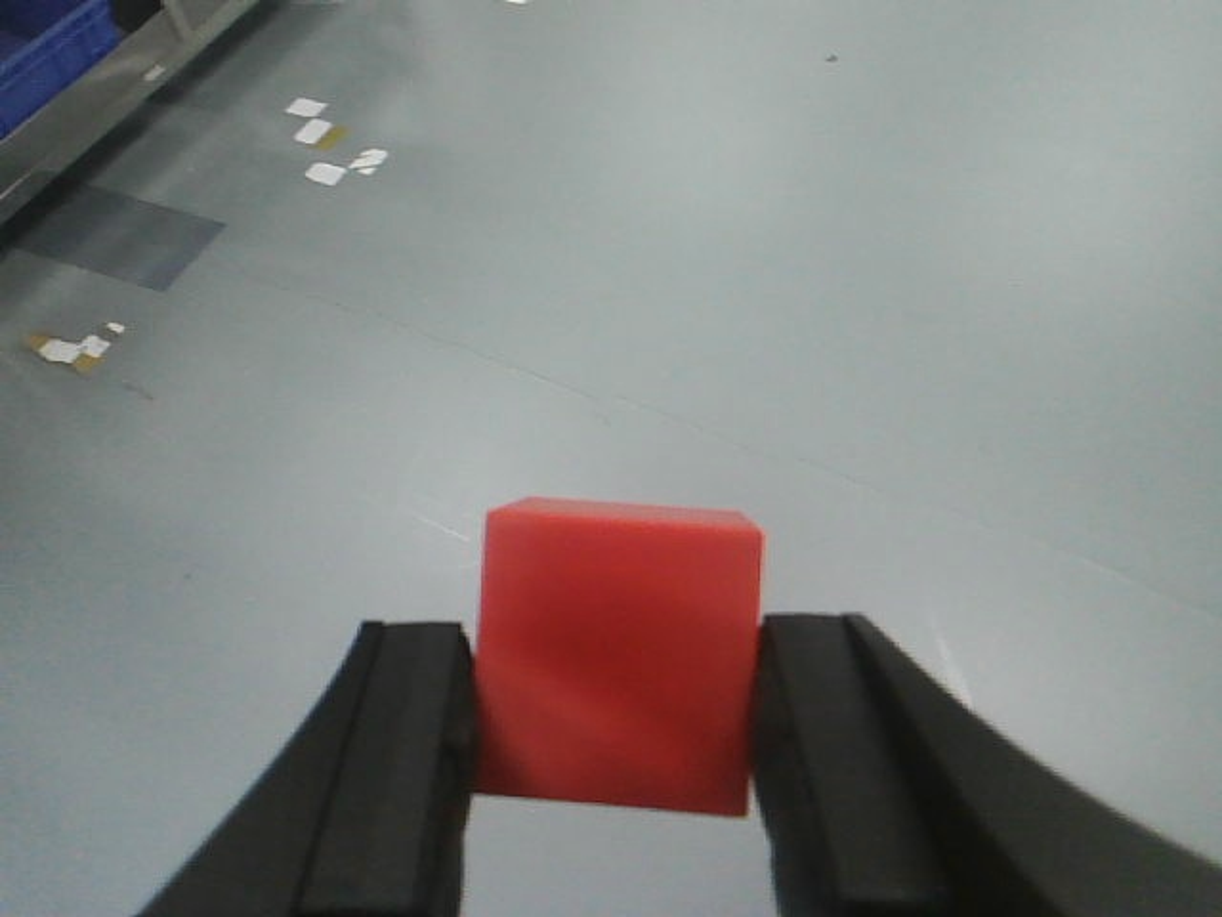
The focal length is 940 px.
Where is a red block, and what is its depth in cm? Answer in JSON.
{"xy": [621, 610], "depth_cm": 10.6}
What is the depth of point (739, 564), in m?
0.106
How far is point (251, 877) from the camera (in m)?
0.073
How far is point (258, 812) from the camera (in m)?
0.080
